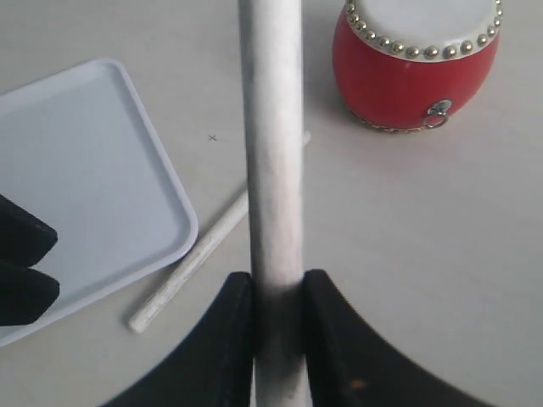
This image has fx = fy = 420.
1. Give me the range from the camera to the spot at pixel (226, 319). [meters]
Looks like 0.089 meters.
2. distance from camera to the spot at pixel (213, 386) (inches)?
About 2.6 inches.
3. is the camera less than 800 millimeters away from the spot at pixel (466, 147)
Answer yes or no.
yes
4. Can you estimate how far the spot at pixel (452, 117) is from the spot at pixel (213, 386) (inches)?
15.6 inches or so.
